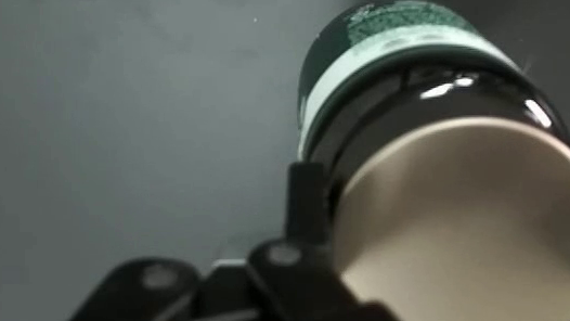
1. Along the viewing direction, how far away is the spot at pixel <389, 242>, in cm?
Roughly 15.7 centimeters
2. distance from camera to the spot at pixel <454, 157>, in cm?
Roughly 15.1 centimeters
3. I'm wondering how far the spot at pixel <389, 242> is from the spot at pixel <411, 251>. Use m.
Roughly 0.005 meters
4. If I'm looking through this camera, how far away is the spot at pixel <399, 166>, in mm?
Roughly 152 millimeters
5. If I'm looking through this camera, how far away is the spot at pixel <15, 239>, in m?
Roughly 0.400 meters
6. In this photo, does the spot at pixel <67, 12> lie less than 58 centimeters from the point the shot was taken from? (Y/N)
Y
